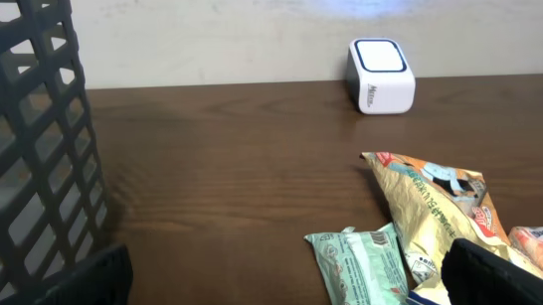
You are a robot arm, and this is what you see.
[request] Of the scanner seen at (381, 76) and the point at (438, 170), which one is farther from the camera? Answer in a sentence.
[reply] Depth comparison of the point at (438, 170) and the scanner seen at (381, 76): the farther is the scanner seen at (381, 76).
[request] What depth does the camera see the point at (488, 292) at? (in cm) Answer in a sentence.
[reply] The point at (488, 292) sits 7.0cm from the camera.
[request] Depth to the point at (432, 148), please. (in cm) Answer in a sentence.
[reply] Judging by eye, the point at (432, 148) is 42.1cm from the camera.
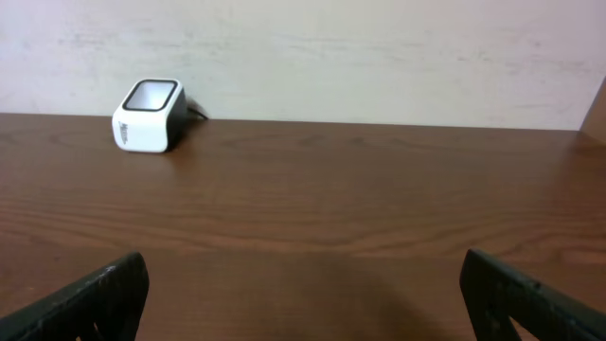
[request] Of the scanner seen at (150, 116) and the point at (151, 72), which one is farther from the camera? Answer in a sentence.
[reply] Depth comparison of the point at (151, 72) and the scanner seen at (150, 116): the farther is the point at (151, 72).
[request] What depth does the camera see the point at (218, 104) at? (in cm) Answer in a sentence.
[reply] The point at (218, 104) sits 59.0cm from the camera.
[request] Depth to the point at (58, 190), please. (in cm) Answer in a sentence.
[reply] Judging by eye, the point at (58, 190) is 39.6cm from the camera.
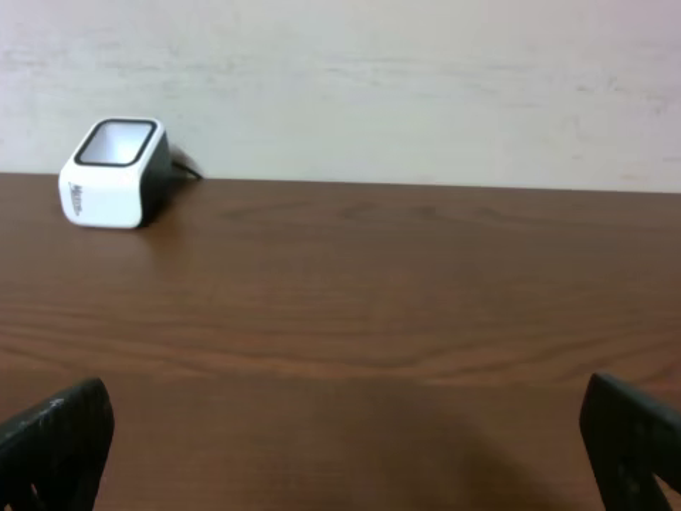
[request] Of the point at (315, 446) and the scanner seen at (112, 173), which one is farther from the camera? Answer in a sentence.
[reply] Depth comparison of the scanner seen at (112, 173) and the point at (315, 446): the farther is the scanner seen at (112, 173).
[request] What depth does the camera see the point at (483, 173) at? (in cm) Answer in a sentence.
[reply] The point at (483, 173) sits 58.9cm from the camera.
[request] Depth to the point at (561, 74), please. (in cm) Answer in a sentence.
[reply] Judging by eye, the point at (561, 74) is 52.6cm from the camera.
